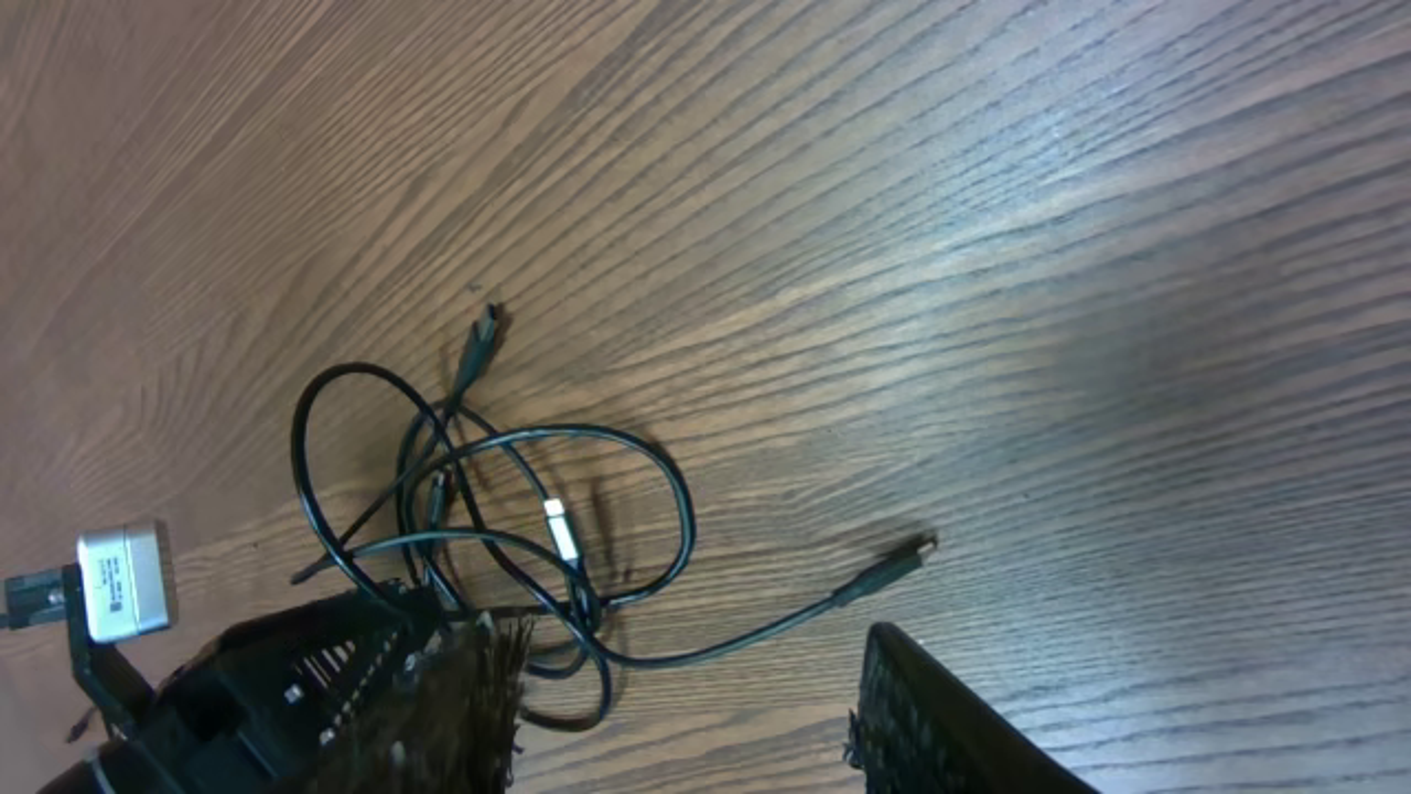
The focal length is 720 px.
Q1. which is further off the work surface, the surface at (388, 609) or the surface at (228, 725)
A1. It's the surface at (228, 725).

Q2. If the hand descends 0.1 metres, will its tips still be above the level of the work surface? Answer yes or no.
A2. Yes.

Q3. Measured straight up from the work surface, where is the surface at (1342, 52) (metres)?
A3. It's 0.000 metres up.

